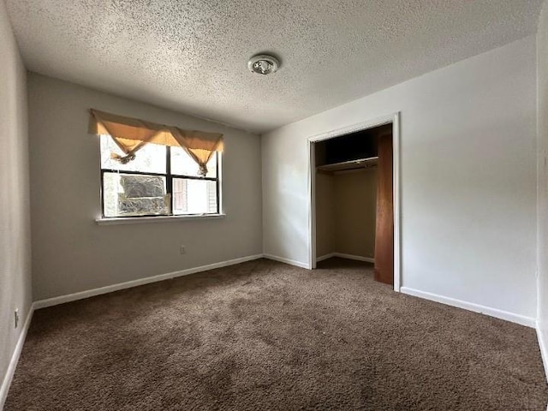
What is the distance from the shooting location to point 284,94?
2871 millimetres

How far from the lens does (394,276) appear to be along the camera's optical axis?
2.72 meters

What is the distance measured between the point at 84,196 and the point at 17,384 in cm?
182

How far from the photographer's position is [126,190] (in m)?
2.97

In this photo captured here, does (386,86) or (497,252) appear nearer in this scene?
(497,252)

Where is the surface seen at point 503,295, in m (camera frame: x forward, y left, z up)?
(2.04, -1.97, -0.77)

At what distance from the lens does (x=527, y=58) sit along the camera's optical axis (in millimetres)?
1921

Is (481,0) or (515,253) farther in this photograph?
(515,253)

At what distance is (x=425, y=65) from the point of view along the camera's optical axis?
229cm

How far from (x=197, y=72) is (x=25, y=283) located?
2.41 m

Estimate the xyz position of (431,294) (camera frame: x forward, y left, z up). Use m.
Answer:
(2.45, -1.62, -0.92)

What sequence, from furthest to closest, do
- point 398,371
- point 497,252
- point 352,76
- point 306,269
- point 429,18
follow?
point 306,269, point 352,76, point 497,252, point 429,18, point 398,371

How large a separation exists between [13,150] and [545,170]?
360 cm

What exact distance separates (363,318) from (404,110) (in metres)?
2.19

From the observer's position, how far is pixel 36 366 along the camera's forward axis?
1510 millimetres

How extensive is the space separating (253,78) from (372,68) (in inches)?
47.4

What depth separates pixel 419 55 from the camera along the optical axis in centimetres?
213

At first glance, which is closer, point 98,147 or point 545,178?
point 545,178

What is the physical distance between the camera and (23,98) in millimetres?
2135

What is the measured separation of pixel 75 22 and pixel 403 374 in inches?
127

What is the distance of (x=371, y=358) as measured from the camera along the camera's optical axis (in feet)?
5.12

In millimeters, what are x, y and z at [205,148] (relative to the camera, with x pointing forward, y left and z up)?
(3607, 1046, 864)

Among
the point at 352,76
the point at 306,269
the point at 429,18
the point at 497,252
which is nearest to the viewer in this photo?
the point at 429,18
